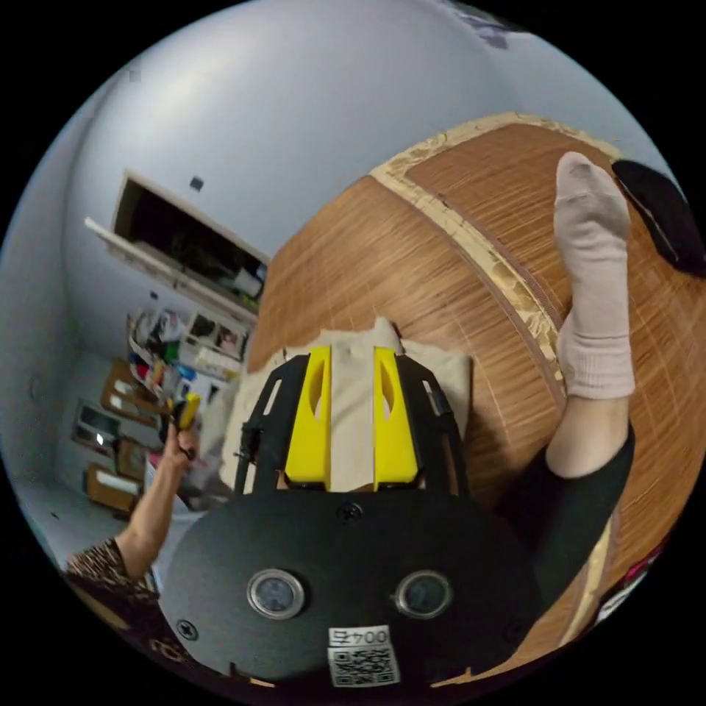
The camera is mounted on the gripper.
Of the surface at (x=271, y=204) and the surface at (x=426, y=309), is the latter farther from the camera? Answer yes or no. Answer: No
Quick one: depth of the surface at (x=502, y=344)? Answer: 22.6 centimetres
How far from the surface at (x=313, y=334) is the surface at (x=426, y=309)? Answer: 28.6 centimetres
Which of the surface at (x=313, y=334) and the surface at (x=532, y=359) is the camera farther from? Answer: The surface at (x=313, y=334)
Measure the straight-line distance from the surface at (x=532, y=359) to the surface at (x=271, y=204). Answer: 176.0 centimetres
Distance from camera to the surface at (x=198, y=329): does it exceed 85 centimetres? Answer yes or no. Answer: Yes
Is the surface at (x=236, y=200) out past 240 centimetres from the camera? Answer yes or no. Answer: No
